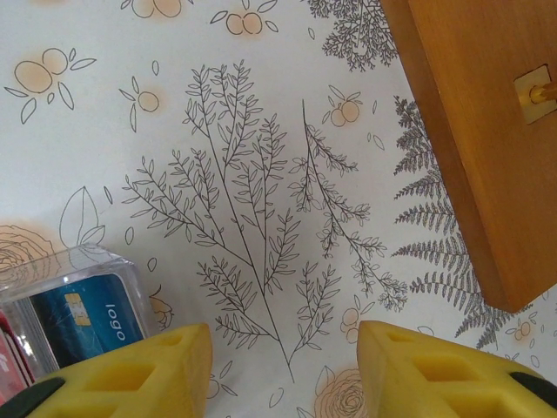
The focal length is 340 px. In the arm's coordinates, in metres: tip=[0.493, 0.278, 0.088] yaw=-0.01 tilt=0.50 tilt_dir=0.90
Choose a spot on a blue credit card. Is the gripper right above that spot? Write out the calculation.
Blue credit card: pixel (88, 318)
Going straight down, the gripper lands at: (236, 278)
Error right in the image ≈ -0.054 m
Error up in the image ≈ 0.003 m
Image right, in the arm's axes = (cos(yaw), sin(yaw)) = (cos(-0.01), sin(-0.01)) = (1.000, -0.010)
Image up, in the arm's axes = (-sin(yaw), cos(yaw)) = (0.010, 1.000)
Move = error right · image right + error up · image up = -0.054 · (1.000, -0.010) + 0.003 · (0.010, 1.000) = (-0.054, 0.004) m
Goal = tip + move = (0.493, 0.278) + (-0.054, 0.004) = (0.439, 0.282) m
Length of the move = √((-0.054)² + 0.004²) = 0.054 m
Lined up (within 0.02 m)? 0.054 ≥ 0.02, so no
